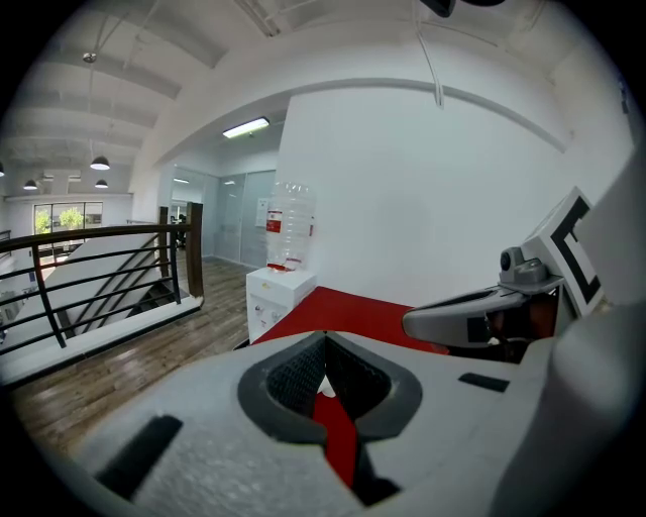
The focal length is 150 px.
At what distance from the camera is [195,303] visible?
150.9 cm

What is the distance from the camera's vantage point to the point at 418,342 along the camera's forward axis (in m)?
0.470

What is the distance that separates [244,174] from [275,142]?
1111 millimetres

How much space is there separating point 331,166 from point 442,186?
0.623m

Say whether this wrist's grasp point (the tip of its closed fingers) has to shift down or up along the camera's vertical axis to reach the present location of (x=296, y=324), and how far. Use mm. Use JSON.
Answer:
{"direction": "down", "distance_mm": 201}

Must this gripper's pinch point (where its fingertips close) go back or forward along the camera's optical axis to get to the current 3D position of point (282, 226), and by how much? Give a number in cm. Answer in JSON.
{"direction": "forward", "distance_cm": 57.5}

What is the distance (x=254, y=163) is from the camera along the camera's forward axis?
312.9cm

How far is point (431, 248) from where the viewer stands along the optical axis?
693 mm

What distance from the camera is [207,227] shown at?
3.564 meters

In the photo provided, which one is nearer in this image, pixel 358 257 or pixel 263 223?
pixel 358 257

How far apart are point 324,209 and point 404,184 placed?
0.458 meters

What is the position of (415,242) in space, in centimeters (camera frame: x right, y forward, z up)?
(47.6, 71.8, 7.4)

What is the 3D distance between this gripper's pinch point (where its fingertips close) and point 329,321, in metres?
0.520

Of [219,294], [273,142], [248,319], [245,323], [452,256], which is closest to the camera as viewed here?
[452,256]

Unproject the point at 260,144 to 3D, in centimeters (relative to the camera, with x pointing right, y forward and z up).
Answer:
(-147.5, 297.6, 265.7)

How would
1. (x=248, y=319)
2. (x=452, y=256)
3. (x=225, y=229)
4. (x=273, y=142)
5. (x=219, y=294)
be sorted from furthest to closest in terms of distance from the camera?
(x=225, y=229) > (x=273, y=142) > (x=219, y=294) > (x=248, y=319) > (x=452, y=256)

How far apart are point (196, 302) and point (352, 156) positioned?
2.224 metres

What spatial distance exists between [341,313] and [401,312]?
12.35 inches

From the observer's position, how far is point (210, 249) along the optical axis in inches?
148.98

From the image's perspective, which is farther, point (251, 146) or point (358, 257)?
point (251, 146)

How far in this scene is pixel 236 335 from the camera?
1345 mm

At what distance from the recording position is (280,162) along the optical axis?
3.027 feet

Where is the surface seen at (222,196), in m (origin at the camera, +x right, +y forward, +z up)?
(-2.813, 3.639, 1.697)

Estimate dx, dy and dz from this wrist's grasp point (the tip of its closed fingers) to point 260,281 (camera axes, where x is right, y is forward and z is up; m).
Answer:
(-0.312, 0.598, -0.065)

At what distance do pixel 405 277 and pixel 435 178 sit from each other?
55.5 centimetres

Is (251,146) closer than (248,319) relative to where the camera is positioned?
No

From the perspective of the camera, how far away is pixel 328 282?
904mm
